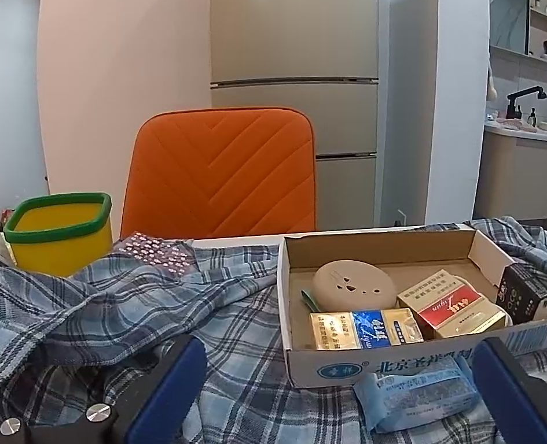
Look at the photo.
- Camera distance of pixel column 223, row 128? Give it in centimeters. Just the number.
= 57.2
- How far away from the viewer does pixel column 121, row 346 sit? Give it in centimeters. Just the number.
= 23.1
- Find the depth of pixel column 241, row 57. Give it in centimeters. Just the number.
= 97.8
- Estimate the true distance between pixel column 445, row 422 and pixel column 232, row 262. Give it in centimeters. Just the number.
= 29.8
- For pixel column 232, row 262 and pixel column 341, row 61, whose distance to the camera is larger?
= pixel column 341, row 61
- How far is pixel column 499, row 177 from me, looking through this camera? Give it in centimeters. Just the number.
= 127.2
